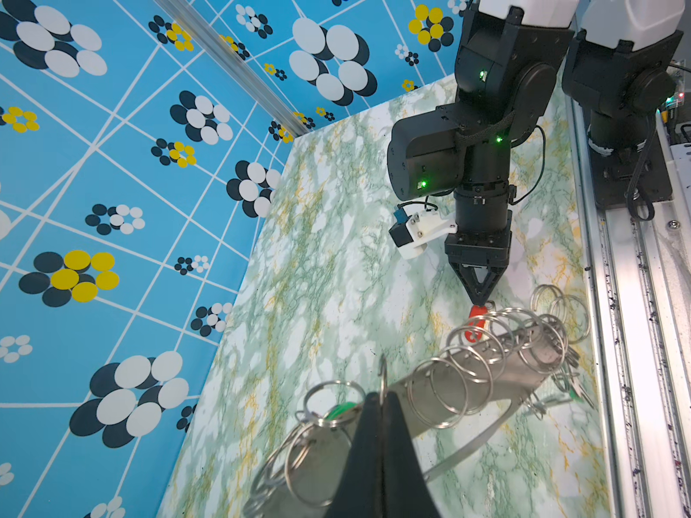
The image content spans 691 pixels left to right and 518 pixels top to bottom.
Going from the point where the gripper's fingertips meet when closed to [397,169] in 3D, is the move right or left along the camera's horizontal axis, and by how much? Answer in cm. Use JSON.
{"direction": "right", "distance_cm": 4.0}

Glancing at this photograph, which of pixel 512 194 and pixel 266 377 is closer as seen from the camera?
pixel 512 194

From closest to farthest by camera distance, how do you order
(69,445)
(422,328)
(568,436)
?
(568,436) < (422,328) < (69,445)

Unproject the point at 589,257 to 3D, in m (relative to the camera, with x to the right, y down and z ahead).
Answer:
(0.292, -0.001, 0.315)

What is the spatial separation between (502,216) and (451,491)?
29.0cm

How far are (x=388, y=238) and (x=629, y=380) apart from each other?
0.357 metres

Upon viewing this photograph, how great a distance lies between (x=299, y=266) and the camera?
64.4 cm

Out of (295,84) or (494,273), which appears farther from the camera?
(295,84)

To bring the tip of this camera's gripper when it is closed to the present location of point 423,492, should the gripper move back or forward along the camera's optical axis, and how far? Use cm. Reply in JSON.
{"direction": "back", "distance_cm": 3.7}

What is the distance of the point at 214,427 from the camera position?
615mm

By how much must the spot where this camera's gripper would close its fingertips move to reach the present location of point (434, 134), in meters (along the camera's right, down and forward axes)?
(0.065, -0.143, 0.135)

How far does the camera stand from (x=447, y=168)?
0.822 ft

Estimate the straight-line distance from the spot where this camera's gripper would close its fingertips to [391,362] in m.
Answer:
0.349

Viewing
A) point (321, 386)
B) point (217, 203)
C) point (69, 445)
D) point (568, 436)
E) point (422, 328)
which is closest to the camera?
point (568, 436)

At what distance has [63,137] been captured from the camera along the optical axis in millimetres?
560

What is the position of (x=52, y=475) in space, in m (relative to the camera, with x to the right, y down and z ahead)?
(-0.472, 0.327, 0.559)

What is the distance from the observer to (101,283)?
1.965 ft

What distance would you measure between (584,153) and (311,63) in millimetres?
652

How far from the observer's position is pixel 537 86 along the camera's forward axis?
0.645 feet

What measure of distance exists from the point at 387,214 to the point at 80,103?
59.3cm

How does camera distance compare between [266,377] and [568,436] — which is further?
[266,377]

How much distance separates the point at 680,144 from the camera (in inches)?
11.40

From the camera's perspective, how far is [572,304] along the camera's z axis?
12.20 inches

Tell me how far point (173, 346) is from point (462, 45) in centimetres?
73.7

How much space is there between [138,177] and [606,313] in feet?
2.674

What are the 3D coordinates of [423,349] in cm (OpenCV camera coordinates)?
(11.2, 11.7, 40.4)

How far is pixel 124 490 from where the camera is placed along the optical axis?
62.6 centimetres
